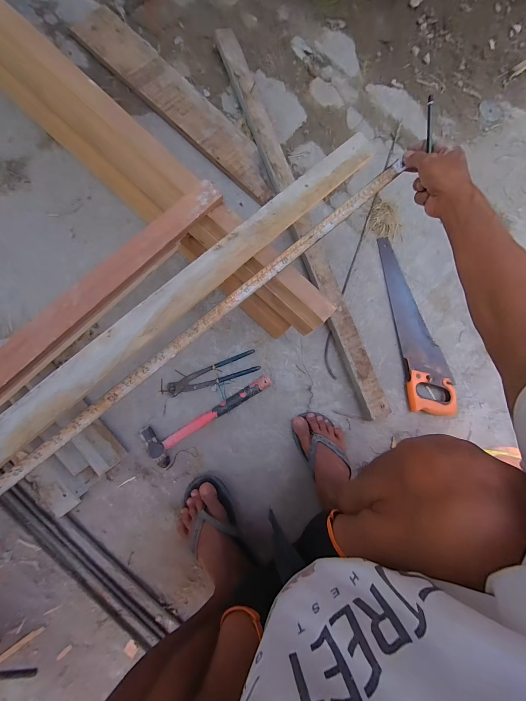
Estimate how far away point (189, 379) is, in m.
0.647
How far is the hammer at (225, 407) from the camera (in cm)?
62.9
